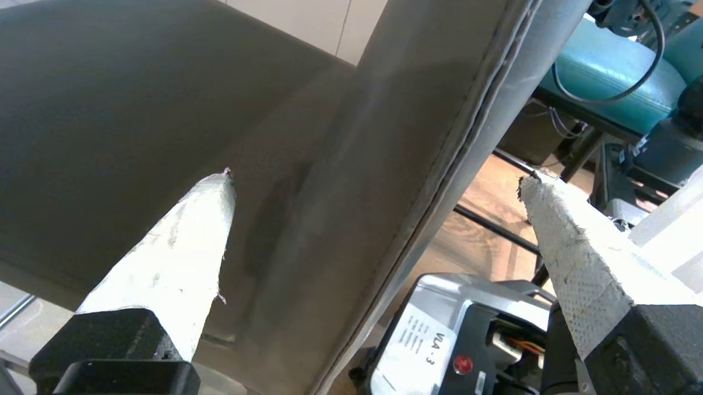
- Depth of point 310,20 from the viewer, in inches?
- approx. 54.3 in
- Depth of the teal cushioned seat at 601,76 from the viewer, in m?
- approx. 0.671 m
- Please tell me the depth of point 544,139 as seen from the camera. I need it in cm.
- approx. 156.4 cm
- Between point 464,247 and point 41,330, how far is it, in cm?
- approx. 105.2 cm
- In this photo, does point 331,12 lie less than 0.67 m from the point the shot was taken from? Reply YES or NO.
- NO
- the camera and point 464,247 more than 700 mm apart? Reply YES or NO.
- YES
